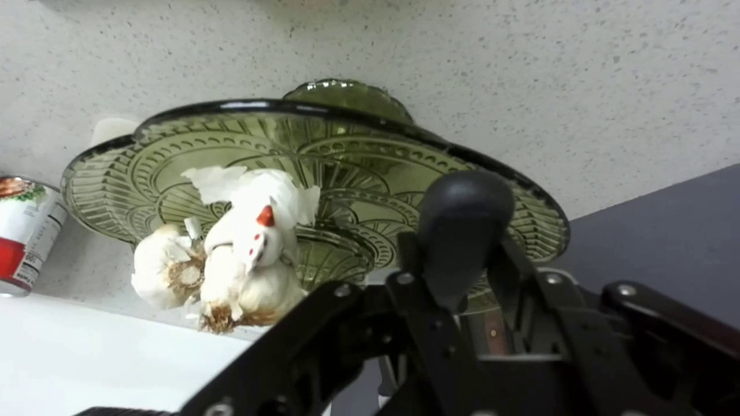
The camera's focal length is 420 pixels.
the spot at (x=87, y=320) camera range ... 52.6 centimetres
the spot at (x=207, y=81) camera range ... 31.8 centimetres
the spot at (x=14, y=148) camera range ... 41.7 centimetres
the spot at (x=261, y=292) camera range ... 19.2 centimetres
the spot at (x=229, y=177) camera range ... 20.4 centimetres
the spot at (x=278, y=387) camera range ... 8.5 centimetres
